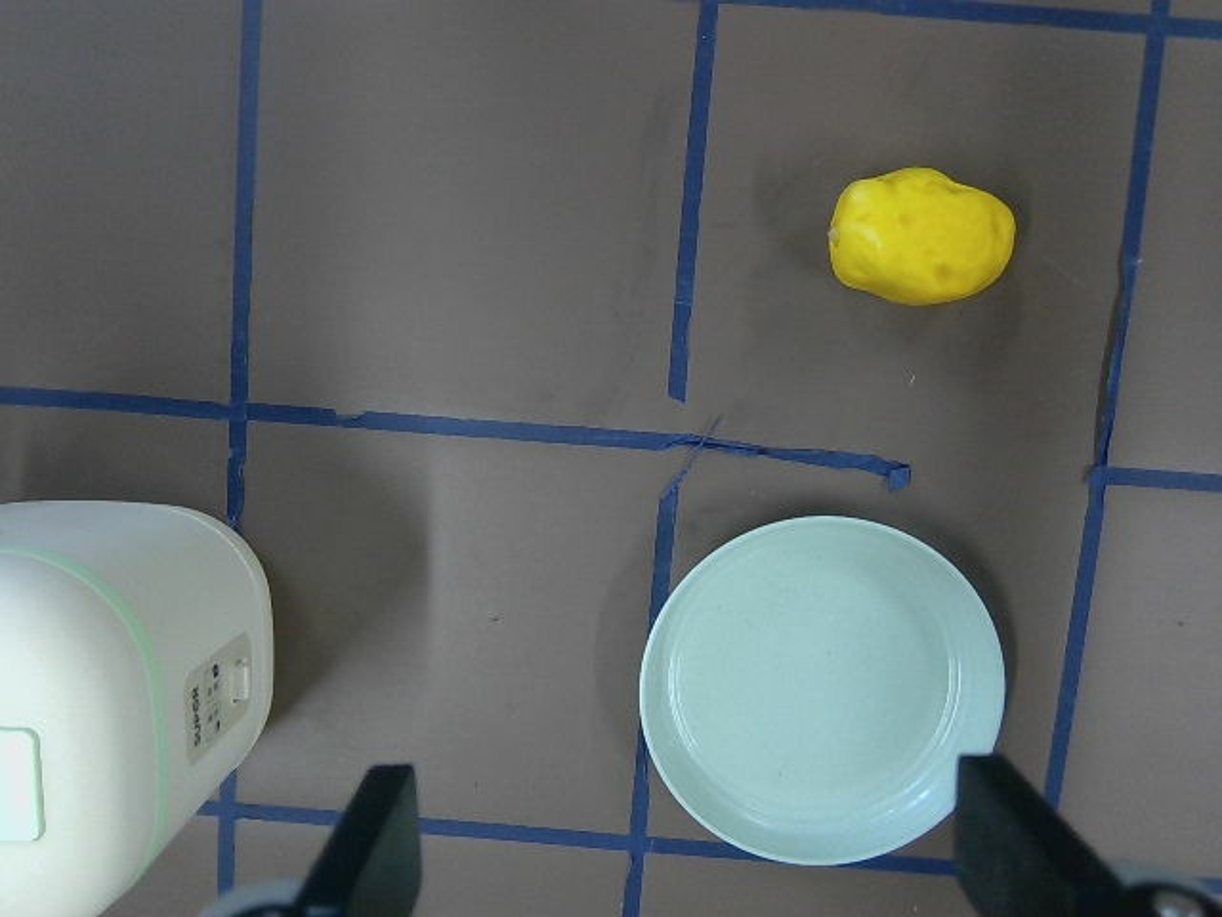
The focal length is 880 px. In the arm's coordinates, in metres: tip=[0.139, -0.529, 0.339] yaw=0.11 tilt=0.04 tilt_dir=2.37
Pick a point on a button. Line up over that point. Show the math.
Button: at (20, 744)
Where the gripper would land: (656, 525)
Gap right in the image ≈ -0.240 m
Gap up in the image ≈ -0.055 m
Image right, in the arm's axes = (cos(yaw), sin(yaw)) = (cos(0.11), sin(0.11)) = (0.994, 0.110)
Image up, in the arm's axes = (-sin(yaw), cos(yaw)) = (-0.110, 0.994)
Move = gap right · image right + gap up · image up = -0.240 · (0.994, 0.110) + (-0.055) · (-0.110, 0.994) = (-0.233, -0.081) m
New position = tip + move = (0.139, -0.529) + (-0.233, -0.081) = (-0.094, -0.610) m
Length of the move = √((-0.233)² + (-0.081)²) = 0.247 m
Lined up to begin with (within 0.02 m)? 0.247 ≥ 0.02, so no
